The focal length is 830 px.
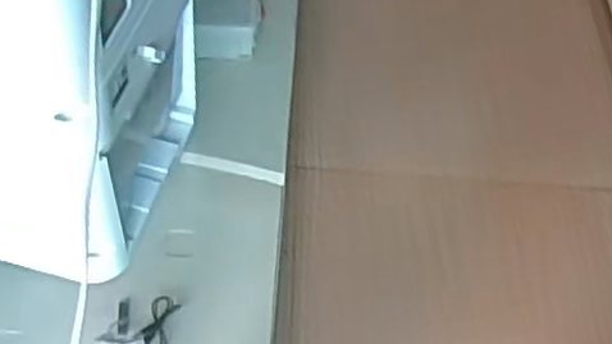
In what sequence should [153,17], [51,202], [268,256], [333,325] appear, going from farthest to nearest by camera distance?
[333,325] > [268,256] > [51,202] > [153,17]

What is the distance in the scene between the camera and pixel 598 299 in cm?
154.4

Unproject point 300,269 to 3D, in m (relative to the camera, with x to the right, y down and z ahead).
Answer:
(-0.011, 0.166, 1.434)

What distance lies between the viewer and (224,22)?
1.19m

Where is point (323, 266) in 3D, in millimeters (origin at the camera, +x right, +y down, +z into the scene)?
(29, 162, 1447)

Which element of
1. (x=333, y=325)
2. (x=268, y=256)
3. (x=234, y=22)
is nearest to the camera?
(x=268, y=256)

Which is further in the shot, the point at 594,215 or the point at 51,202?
the point at 594,215

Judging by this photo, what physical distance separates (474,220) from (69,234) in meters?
0.87

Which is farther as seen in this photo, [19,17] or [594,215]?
[594,215]

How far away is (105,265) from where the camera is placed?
78.5 cm

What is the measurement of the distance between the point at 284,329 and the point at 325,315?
0.09 meters

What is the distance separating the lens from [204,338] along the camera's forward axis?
3.429 ft

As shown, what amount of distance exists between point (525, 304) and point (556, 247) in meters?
0.12

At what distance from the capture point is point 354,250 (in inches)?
57.31

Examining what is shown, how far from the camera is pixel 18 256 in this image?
81.3 centimetres

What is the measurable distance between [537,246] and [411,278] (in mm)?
231

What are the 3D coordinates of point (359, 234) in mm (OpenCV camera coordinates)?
(90, 107, 1451)

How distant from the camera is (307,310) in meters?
1.46

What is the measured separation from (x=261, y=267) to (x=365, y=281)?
438 mm

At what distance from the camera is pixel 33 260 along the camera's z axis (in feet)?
2.67

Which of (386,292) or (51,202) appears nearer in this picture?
(51,202)

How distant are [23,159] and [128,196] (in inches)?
4.68

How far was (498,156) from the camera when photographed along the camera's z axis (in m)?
1.55
